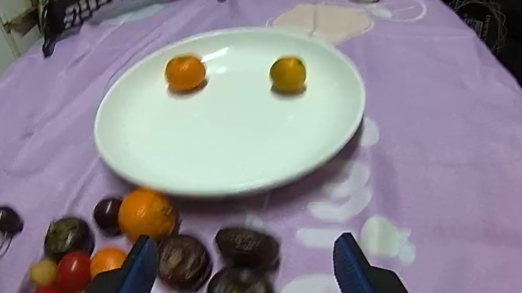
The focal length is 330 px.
Raising the minimum range of a depth filter until one of the yellow fruit near (289, 70) or the orange fruit near (149, 213) is dropped, which goes first?

the orange fruit

If this photo were flipped horizontally, which side of the yellow fruit near (289, 70) would the orange fruit near (149, 213) appear on, left or right?

right

To crop this photo so the yellow fruit near (289, 70) is cut out but the orange fruit near (149, 213) stays in, which side should be trimmed: left or right?

right

